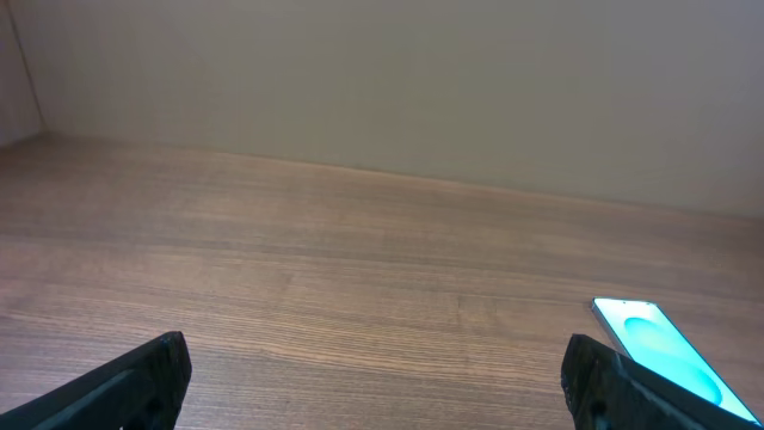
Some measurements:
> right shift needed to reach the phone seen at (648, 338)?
yes
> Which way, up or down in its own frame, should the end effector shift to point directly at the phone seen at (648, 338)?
down
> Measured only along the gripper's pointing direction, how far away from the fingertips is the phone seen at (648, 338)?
roughly 19.4 cm
